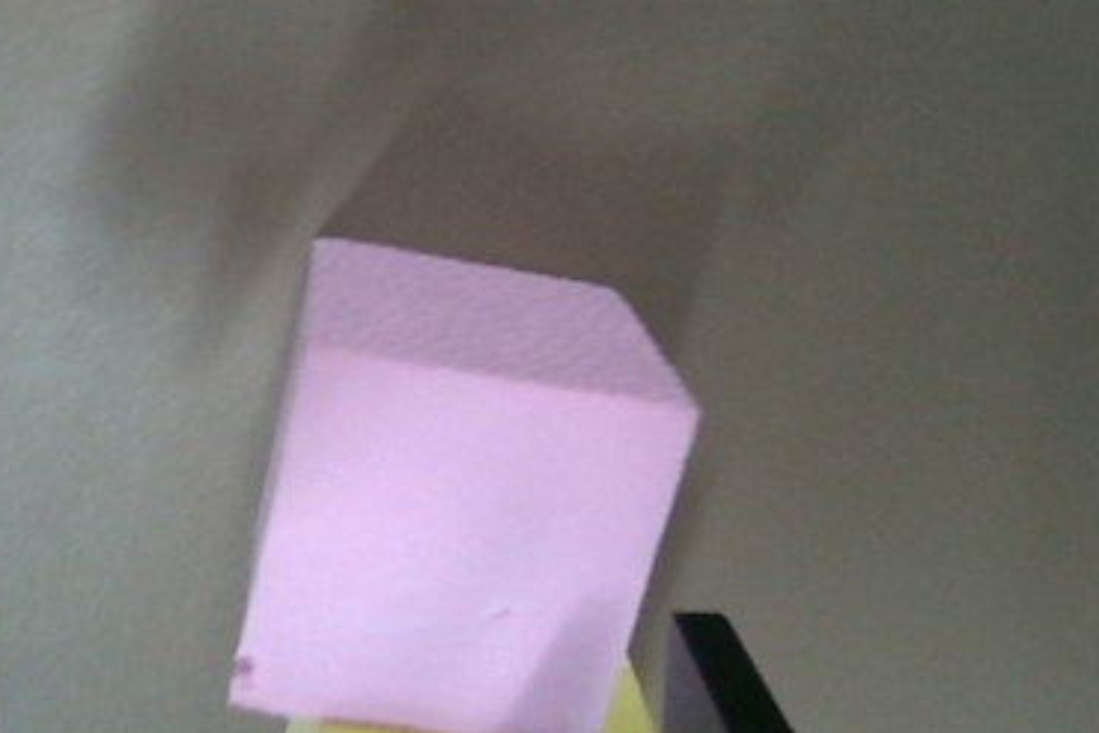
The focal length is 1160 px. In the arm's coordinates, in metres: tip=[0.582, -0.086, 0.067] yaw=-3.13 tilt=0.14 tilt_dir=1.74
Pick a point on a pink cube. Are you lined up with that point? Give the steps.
Pink cube: at (457, 496)
Going straight down, the gripper lands at: (330, 621)
Error right in the image: about 0.019 m
Error up in the image: about 0.021 m
Image right, in the arm's axes = (cos(yaw), sin(yaw)) = (cos(-3.13), sin(-3.13)) = (-1.000, -0.012)
Image up, in the arm's axes = (-sin(yaw), cos(yaw)) = (0.012, -1.000)
Move = error right * image right + error up * image up = 0.019 * (-1.000, -0.012) + 0.021 * (0.012, -1.000) = (-0.019, -0.021) m
Target = tip + move = (0.582, -0.086) + (-0.019, -0.021) = (0.563, -0.107) m
Distance to move = sqrt((-0.019)^2 + (-0.021)^2) = 0.028 m
Lined up (within 0.02 m)? 0.028 >= 0.02, so no
